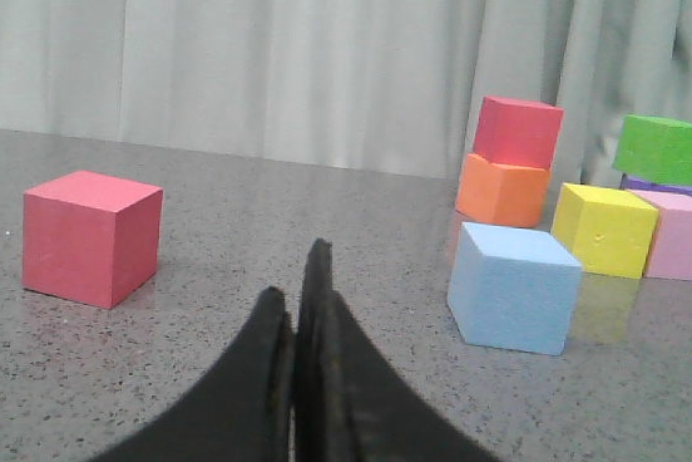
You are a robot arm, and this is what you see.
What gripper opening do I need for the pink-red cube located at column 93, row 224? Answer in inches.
I'd say 3.1 in.
